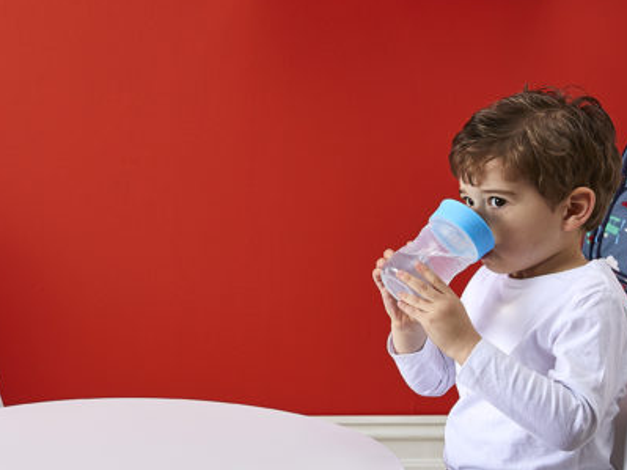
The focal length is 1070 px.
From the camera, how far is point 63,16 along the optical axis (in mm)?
2550

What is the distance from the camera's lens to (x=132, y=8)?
101 inches

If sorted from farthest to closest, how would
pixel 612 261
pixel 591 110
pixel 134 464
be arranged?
pixel 612 261, pixel 591 110, pixel 134 464

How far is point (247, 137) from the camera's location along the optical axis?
2593mm

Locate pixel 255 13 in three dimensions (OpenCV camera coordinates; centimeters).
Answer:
(-14, -53, 257)

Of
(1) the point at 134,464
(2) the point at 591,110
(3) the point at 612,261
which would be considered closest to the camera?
(1) the point at 134,464

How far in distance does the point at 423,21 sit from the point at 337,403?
0.96 metres

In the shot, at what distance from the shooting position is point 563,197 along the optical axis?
138 cm

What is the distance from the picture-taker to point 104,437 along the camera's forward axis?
51.3 inches

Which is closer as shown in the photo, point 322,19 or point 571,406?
point 571,406

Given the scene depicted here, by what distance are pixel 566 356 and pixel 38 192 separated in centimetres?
162

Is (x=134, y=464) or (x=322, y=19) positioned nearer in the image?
(x=134, y=464)

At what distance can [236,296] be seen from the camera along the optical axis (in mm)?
2623

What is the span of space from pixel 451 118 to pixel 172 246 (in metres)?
0.75

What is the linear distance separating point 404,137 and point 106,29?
2.49ft

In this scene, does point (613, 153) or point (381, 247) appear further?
point (381, 247)

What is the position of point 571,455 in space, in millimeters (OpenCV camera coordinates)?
(322, 275, 1329)

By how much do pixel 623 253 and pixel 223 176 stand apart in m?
0.95

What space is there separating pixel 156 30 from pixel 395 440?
116 centimetres

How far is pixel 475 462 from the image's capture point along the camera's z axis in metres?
1.39

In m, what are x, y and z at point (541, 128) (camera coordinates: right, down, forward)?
(0.29, -0.14, 1.36)

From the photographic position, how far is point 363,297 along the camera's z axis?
2.64 m

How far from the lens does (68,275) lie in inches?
102
